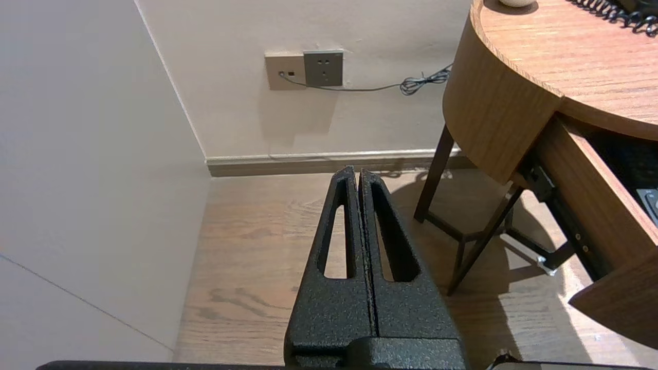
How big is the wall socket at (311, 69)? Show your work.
True span ≈ 17.5 cm
Edge pixels: (266, 73), (342, 68)
Span in the image = √((342 - 266)² + (73 - 68)²) = 76 px
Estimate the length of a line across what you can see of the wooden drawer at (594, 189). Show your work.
True span ≈ 5.6 cm
Edge pixels: (571, 207), (615, 175)
Span in the image = √((615 - 571)² + (207 - 175)²) = 54 px
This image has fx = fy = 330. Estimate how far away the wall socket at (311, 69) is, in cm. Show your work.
Distance = focal length · true span / span in the image = 330 · 17.5 / 76 = 76.0 cm
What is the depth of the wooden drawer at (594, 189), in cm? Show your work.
Distance = focal length · true span / span in the image = 330 · 5.6 / 54 = 34.2 cm
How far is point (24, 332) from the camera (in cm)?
36.8
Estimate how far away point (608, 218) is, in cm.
33.3
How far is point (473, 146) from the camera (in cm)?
48.7
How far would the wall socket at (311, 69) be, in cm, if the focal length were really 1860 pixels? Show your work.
Distance = focal length · true span / span in the image = 1860 · 17.5 / 76 = 428.3 cm
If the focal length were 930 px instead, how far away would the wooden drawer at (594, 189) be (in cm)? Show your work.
Distance = focal length · true span / span in the image = 930 · 5.6 / 54 = 96.4 cm
